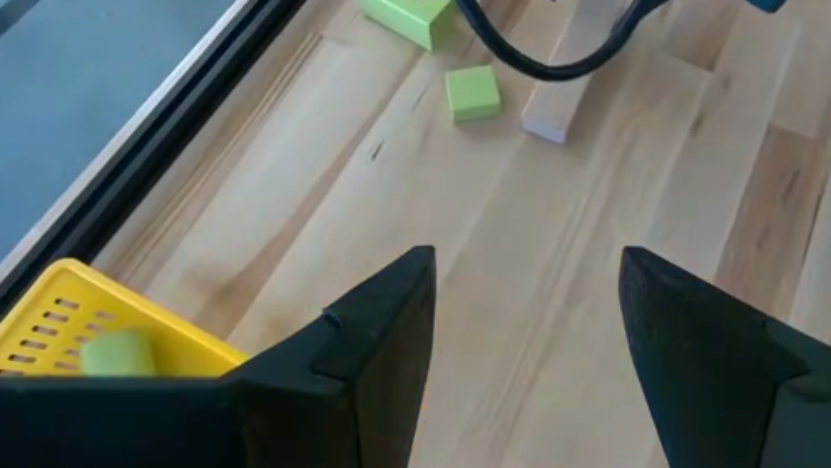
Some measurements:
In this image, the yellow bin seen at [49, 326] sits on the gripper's left.
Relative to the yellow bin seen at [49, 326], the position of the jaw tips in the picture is higher.
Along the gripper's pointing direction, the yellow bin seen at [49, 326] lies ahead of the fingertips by 12 centimetres.
